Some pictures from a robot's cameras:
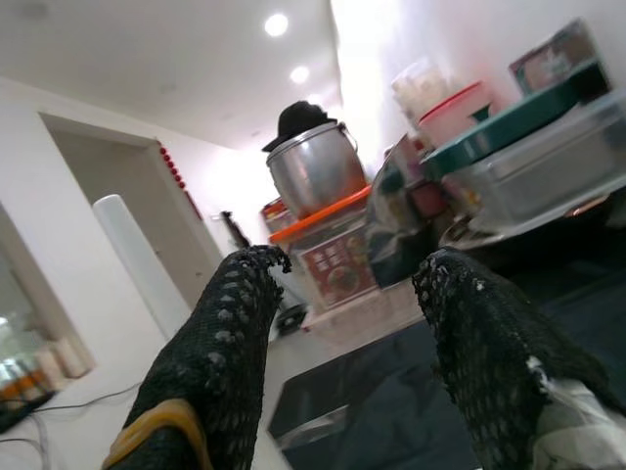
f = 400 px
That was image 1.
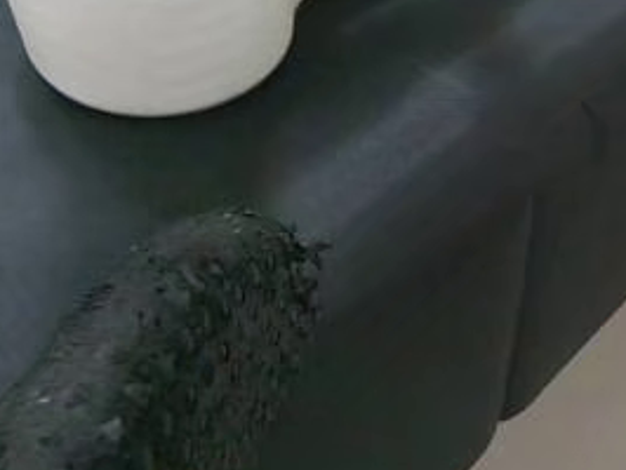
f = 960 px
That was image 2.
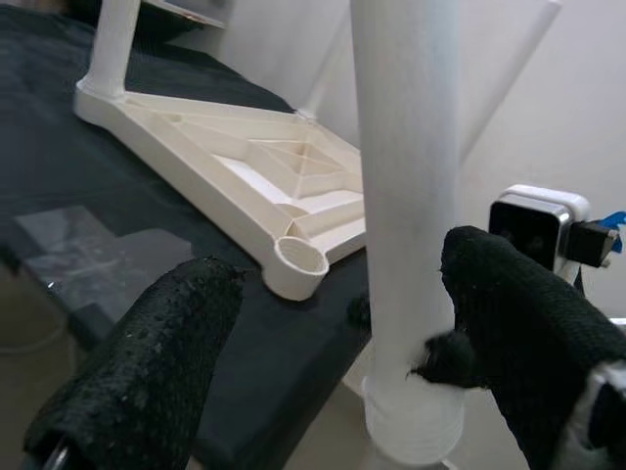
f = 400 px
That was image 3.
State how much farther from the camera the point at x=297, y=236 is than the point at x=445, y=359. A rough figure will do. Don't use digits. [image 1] One hundred six centimetres
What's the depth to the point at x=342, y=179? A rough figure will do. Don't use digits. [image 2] Nineteen centimetres
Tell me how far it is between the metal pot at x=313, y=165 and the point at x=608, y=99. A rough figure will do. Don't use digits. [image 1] Seventy centimetres
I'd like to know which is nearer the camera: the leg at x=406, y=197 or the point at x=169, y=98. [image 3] The leg at x=406, y=197
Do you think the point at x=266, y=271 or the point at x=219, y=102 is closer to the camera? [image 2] The point at x=266, y=271
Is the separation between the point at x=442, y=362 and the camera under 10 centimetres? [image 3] No
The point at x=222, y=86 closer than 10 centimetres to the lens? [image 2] No
